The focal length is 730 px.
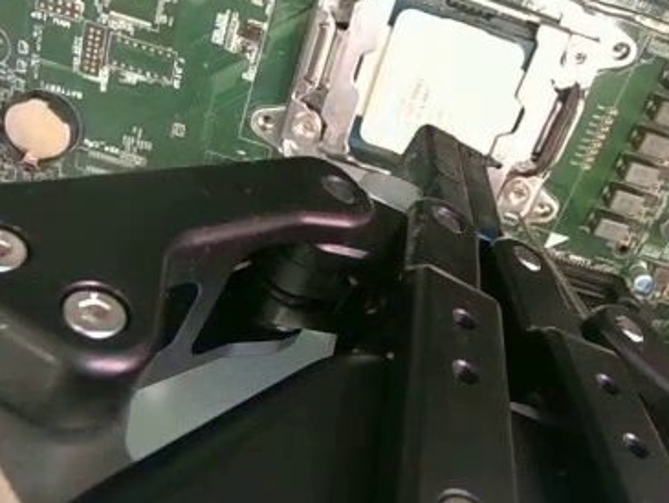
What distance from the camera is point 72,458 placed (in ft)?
0.23

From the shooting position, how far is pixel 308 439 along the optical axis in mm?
77

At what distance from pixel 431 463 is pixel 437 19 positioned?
157 millimetres

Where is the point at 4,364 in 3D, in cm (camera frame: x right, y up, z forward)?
(-3.1, -1.0, 7.1)

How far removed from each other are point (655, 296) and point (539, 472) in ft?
0.62

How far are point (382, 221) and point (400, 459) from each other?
0.05 meters

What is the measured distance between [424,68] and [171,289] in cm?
14.0

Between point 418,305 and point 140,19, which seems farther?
point 140,19

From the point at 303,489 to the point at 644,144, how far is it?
0.602 feet

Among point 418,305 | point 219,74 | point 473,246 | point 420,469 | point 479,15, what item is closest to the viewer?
point 420,469

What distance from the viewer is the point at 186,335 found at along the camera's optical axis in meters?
0.10

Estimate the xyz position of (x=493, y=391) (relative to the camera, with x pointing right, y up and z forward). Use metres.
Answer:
(0.018, -0.016, 0.084)

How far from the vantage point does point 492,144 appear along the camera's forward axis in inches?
8.65

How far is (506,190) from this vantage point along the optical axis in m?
0.23

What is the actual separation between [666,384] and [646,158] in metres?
0.14

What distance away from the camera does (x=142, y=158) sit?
9.46 inches

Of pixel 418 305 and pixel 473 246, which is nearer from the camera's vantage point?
pixel 418 305

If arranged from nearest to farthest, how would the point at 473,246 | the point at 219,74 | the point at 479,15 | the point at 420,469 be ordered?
the point at 420,469
the point at 473,246
the point at 479,15
the point at 219,74

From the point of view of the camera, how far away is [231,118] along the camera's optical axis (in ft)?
0.76

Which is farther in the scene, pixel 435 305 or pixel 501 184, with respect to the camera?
pixel 501 184

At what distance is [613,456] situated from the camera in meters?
0.08

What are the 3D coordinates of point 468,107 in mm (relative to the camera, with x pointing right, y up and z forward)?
(40, 43, 213)

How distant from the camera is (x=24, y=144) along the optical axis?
234 mm
